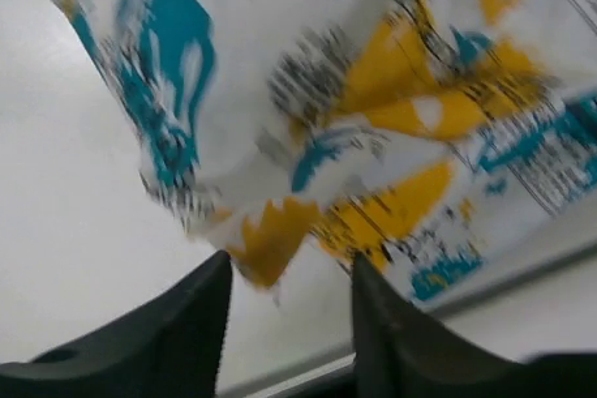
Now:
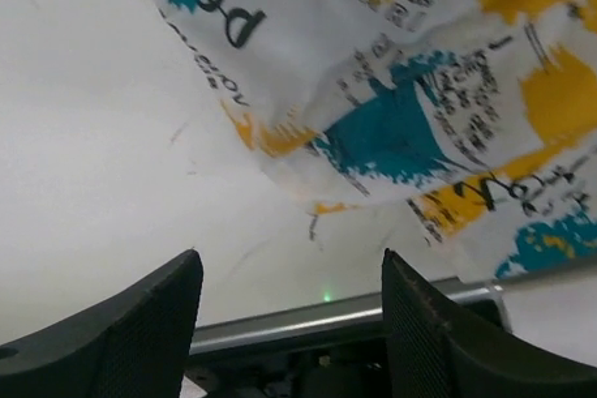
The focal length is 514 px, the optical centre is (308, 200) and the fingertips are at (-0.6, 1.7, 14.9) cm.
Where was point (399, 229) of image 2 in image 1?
[335, 287]
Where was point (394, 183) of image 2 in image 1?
[324, 243]
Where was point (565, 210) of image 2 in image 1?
[435, 256]
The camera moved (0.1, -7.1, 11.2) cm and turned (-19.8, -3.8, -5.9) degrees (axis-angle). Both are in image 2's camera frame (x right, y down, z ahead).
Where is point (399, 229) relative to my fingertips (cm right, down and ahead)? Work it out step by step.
Same point in image 1: (335, 287)
Lens distortion: small
With the camera's turn undone = (335, 287) rotated by (19.8, 3.8, 5.9) degrees = (370, 112)
Disparity in y = 112 − 229 = -117 px
Pixels from centre = 112 − 200 = -88 px
Depth = (focal length × move down − pixels from centre × move ahead) / disparity = (514 × (-7.1) − (-88) × 11.2) / (-117) = (-3649.4 − (-985.6)) / (-117) = -2663.8 / (-117) = 22.8 cm
Right of the camera = (x − centre x) × depth / focal length = (399 − 308) × 22.8 / 514 = 4.0 cm
Down from the camera = (y − centre y) × depth / focal length = (229 − 200) × 22.8 / 514 = 1.3 cm
From the fingertips = (right, down, depth) − fingertips = (4.0, 1.3, 22.8) − (-0.6, 1.7, 14.9) = (4.6, -0.4, 7.9) cm
Between the fingers? no
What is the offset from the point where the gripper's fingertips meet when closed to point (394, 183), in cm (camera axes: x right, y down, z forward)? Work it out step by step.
Same point in image 1: (324, 243)
Lens distortion: small
With the camera's turn undone = (324, 243) rotated by (19.8, 3.8, 5.9) degrees = (364, 65)
Disparity in y = 65 − 183 = -118 px
Pixels from centre = 65 − 200 = -135 px
Depth = (focal length × move down − pixels from centre × move ahead) / disparity = (514 × (-7.1) − (-135) × 11.2) / (-118) = (-3649.4 − (-1512)) / (-118) = -2137.4 / (-118) = 18.1 cm
Right of the camera = (x − centre x) × depth / focal length = (394 − 308) × 18.1 / 514 = 3.0 cm
Down from the camera = (y − centre y) × depth / focal length = (183 − 200) × 18.1 / 514 = -0.6 cm
From the fingertips = (right, down, depth) − fingertips = (3.0, -0.6, 18.1) − (-0.6, 1.7, 14.9) = (3.6, -2.3, 3.2) cm
Between the fingers? no
